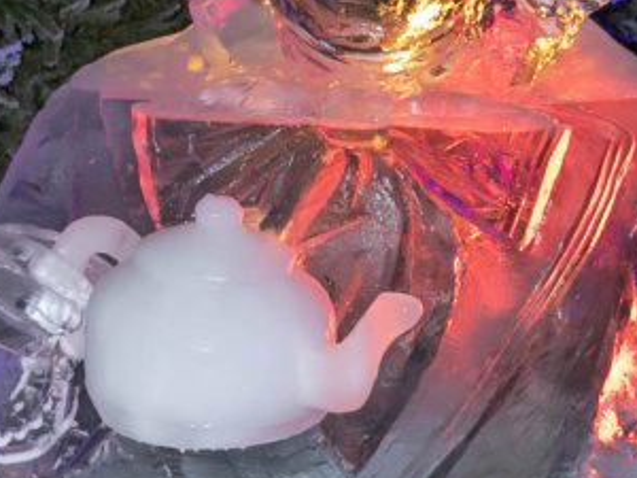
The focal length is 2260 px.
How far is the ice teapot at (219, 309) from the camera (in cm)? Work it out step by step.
Endpoints: (82, 318), (422, 318)
Physical size ≈ 35.1 cm
Apparent size = 422 − 82 = 340 px
Distance = focal length × physical size / apparent size = 2260 × 35.1 / 340 = 233.3 cm
